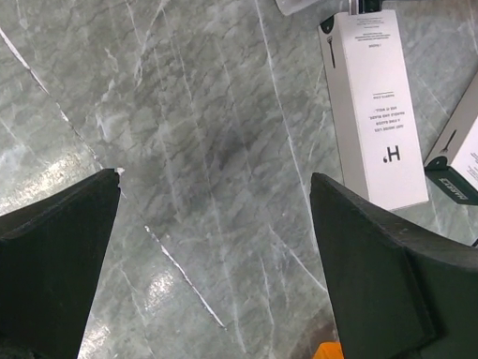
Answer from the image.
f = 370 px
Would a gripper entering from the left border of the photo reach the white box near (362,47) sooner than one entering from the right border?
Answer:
no
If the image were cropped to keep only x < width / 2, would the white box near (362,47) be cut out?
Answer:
yes
